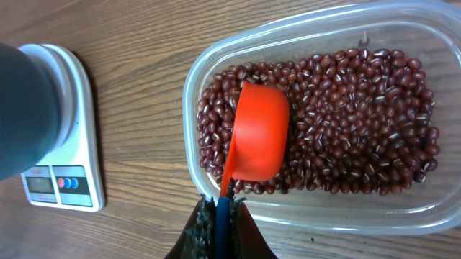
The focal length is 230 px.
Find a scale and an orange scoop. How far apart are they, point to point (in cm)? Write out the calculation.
Scale: at (63, 183), depth: about 30.8 cm
Orange scoop: at (256, 150), depth: about 13.0 cm
Gap across the image: about 24.4 cm
Depth gap = 30.8 - 13.0 = 17.8 cm
Straight-line distance = sqrt(gap across the image^2 + depth gap^2) = sqrt(24.4^2 + 17.8^2) = 30.2 cm
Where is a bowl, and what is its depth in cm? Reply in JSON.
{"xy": [310, 36], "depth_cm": 13.7}
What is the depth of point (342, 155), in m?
0.154
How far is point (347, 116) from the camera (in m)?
0.159
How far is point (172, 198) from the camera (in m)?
0.259
